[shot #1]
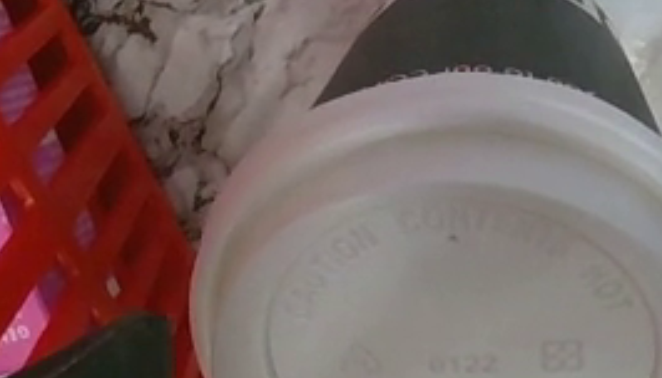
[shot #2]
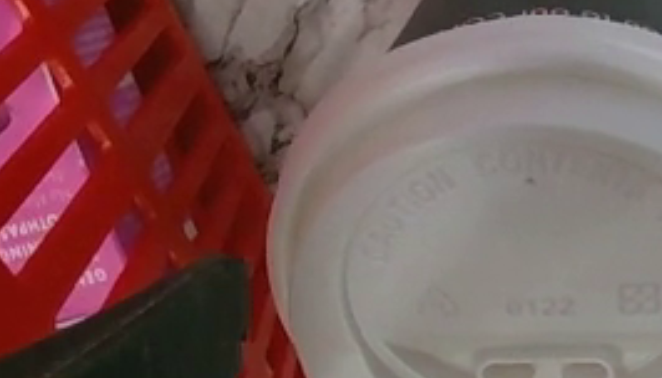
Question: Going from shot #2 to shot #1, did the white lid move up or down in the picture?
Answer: Down

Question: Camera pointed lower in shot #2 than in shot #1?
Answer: Yes

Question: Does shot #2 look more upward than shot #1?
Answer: No

